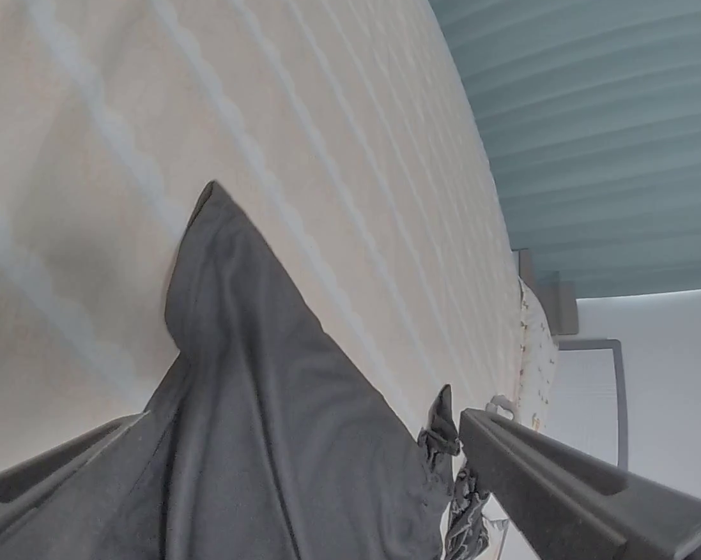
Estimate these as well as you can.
How far off is the point at (262, 202) from whoever took this picture? [inches] Number only.
=> 8.4
The point at (70, 196) vs the point at (549, 127), which is nearer the lens?
=> point at (70, 196)
Checking: how far is the point at (594, 224) from my camera right now? [inches] Number only.
=> 54.5
what is distance of the point at (395, 235) to the camera
[inches] Number only.
=> 15.0
Straight-line distance, the point at (395, 235) to the point at (377, 155)? [inches] Number only.
=> 3.7
distance camera the point at (377, 155)
[inches] Number only.
=> 14.3
